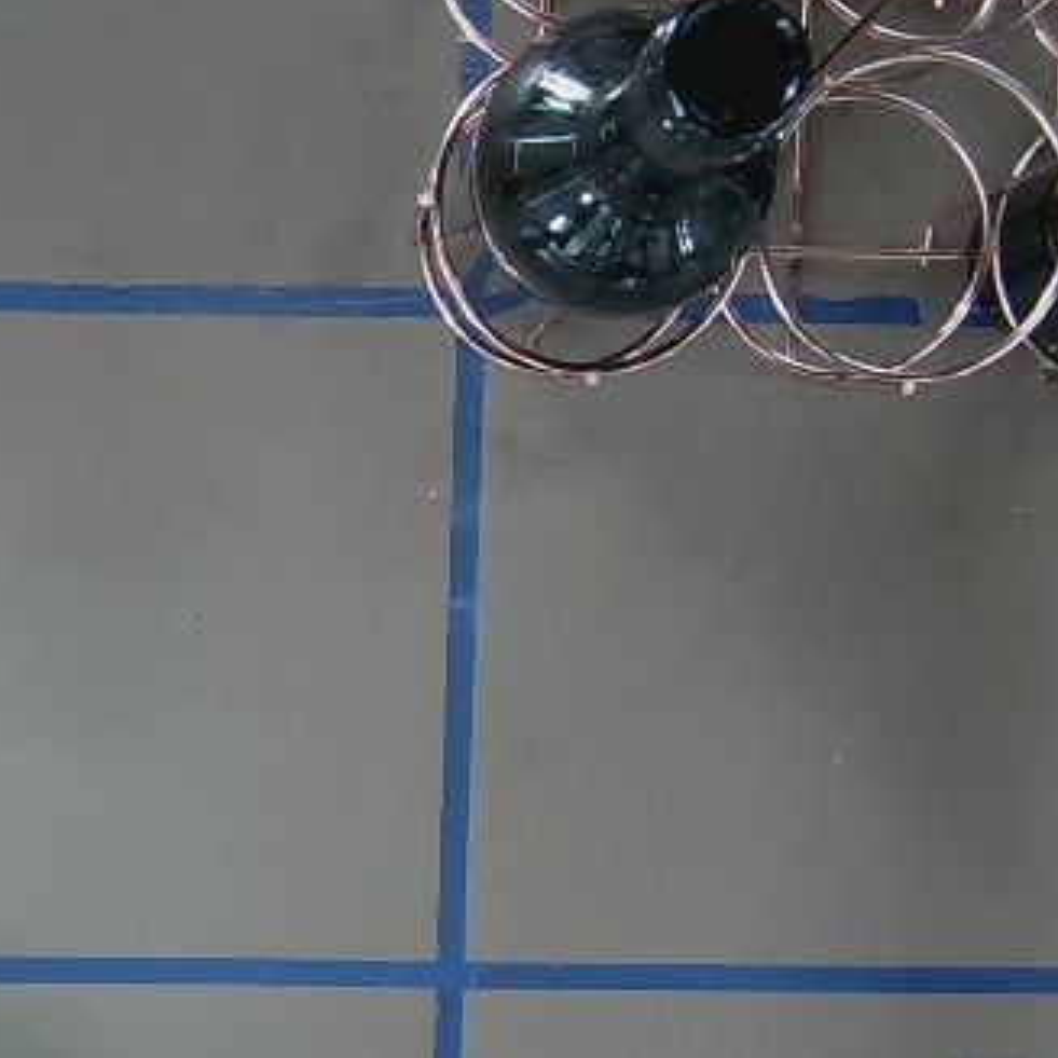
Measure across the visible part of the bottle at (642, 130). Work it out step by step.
Real span ~ 6.8 cm
Edges: (619, 10), (677, 302)
Apparent span = sqrt((677 - 619)**2 + (302 - 10)**2) = 298 px
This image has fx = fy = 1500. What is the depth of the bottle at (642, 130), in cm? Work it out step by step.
Distance = focal length * real span / apparent span = 1500 * 6.8 / 298 = 34.2 cm
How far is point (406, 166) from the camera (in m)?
0.51
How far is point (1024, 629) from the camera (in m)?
0.53
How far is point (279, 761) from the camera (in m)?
0.53
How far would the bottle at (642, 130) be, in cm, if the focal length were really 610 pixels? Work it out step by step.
Distance = focal length * real span / apparent span = 610 * 6.8 / 298 = 13.9 cm
